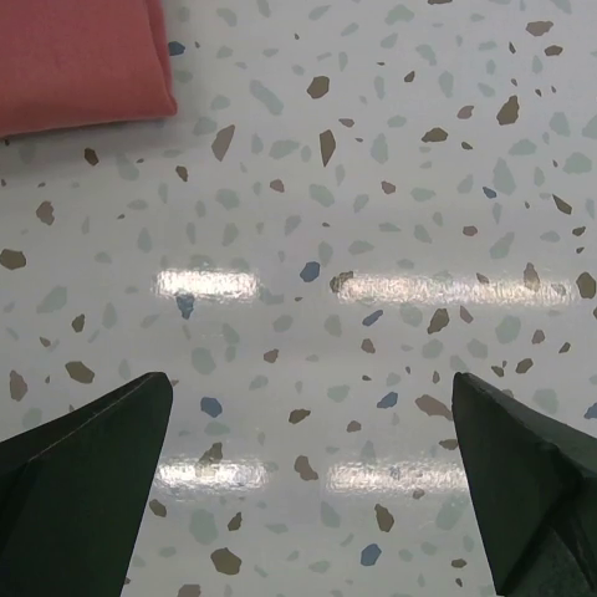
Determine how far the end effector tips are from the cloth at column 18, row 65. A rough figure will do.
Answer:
Around 26cm to the cloth at column 18, row 65.
